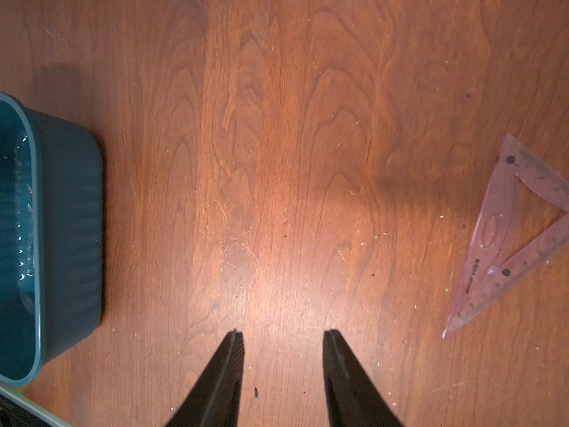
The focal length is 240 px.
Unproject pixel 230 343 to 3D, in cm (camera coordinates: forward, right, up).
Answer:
(8.6, -1.9, -4.3)

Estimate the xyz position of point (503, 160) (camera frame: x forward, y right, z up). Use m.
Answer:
(0.149, 0.139, 0.031)

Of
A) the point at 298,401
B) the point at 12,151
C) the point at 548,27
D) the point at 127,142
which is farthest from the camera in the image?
the point at 12,151

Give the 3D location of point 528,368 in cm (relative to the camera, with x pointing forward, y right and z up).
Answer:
(15.5, 15.9, -9.4)

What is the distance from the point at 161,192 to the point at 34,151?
0.300 feet

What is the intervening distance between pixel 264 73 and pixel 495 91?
16.0 cm

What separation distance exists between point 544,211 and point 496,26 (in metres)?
0.111

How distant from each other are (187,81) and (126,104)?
0.074 meters

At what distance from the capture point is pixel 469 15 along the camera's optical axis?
14.9 cm

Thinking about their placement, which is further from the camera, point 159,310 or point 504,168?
point 159,310

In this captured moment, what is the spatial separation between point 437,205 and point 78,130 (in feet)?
1.030

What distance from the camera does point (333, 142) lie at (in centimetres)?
18.1

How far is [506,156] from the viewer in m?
0.149

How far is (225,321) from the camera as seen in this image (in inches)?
8.79

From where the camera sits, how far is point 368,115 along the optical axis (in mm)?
172

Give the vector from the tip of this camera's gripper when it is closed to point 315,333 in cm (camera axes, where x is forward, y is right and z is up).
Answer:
(10.2, 2.4, -4.3)

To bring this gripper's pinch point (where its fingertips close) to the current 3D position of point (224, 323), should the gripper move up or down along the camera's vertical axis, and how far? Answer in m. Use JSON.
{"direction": "down", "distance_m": 0.046}

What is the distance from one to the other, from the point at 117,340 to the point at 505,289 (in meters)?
0.357

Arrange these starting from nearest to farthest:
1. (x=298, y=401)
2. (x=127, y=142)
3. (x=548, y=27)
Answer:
(x=548, y=27) → (x=298, y=401) → (x=127, y=142)

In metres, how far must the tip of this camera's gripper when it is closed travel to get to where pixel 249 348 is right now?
0.142

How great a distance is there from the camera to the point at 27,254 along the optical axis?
0.297m

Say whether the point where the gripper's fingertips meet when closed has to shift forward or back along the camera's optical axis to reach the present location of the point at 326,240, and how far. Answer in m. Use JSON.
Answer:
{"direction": "forward", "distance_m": 0.093}

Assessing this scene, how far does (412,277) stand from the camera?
0.563 ft

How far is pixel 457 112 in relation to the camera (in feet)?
0.510

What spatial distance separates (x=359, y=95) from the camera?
0.566ft

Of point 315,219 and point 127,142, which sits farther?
point 127,142

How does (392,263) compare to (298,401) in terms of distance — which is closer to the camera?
(392,263)
